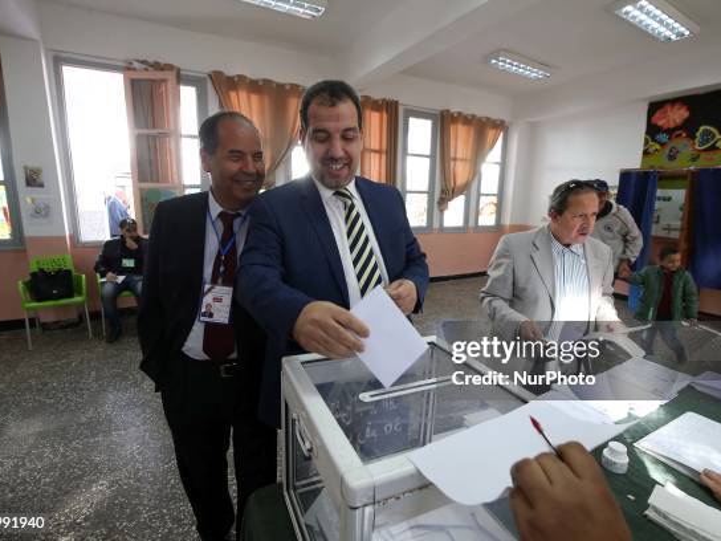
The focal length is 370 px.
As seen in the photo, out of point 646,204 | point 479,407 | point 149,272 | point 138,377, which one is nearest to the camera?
point 479,407

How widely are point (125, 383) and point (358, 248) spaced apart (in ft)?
8.94

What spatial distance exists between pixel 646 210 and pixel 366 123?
395 centimetres

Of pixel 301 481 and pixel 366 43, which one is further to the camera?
pixel 366 43

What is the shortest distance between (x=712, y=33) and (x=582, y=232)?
432 centimetres

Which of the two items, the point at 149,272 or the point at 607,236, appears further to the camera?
the point at 607,236

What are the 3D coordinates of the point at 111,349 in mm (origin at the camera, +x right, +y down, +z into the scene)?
(-2309, 733, 3433)

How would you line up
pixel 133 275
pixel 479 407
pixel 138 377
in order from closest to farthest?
pixel 479 407 < pixel 138 377 < pixel 133 275

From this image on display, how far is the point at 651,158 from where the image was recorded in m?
5.07

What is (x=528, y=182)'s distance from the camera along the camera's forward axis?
6992 mm

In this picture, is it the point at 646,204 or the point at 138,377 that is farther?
the point at 646,204

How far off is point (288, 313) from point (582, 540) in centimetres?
52

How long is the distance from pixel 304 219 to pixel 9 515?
1979 millimetres

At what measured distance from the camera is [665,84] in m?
4.55

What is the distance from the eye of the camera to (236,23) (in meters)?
3.91

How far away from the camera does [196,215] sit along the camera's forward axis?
121cm

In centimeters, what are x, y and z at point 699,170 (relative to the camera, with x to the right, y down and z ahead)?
(410, -121, 442)

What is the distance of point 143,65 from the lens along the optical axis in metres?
3.95

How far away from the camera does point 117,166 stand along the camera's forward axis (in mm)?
4165

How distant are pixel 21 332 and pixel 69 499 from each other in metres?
3.11

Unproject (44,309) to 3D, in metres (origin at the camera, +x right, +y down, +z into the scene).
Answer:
(-3.35, 0.41, 3.92)

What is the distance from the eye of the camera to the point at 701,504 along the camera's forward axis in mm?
570

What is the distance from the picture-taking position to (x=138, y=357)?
128 inches
